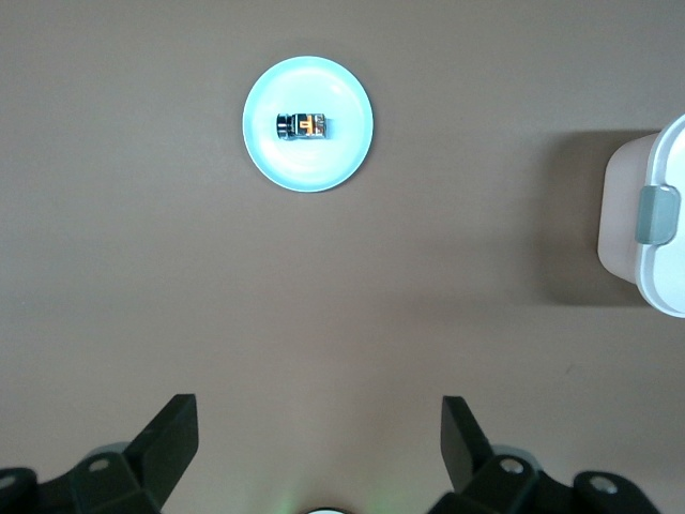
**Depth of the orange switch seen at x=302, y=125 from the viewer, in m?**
It's roughly 0.569 m from the lens.

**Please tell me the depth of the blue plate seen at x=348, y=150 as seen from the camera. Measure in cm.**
Its depth is about 60.0 cm.

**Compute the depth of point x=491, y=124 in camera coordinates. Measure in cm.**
Depth: 59.3 cm.

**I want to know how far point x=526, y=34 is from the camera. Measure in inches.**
About 22.5 in from the camera.

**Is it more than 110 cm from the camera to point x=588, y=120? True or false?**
False.

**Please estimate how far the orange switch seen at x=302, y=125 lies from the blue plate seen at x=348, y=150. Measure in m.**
Around 0.075 m, point to point.

